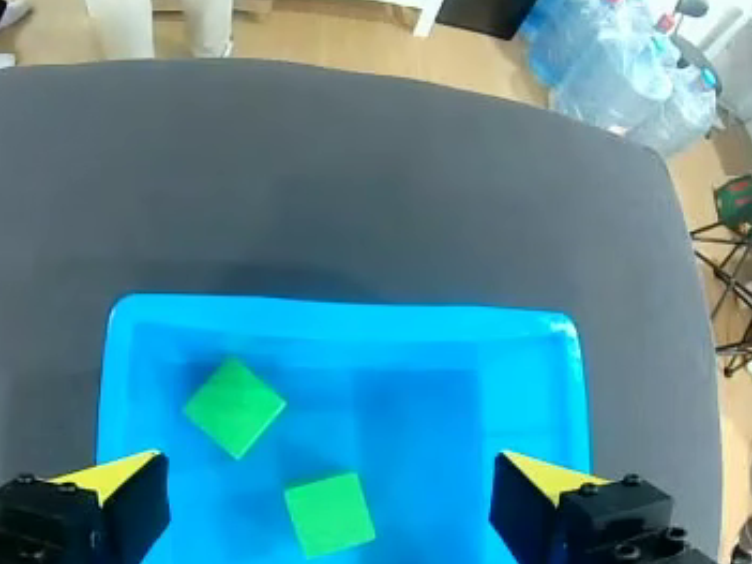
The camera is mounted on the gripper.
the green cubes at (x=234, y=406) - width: 3 cm.
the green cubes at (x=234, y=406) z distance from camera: 17 cm.
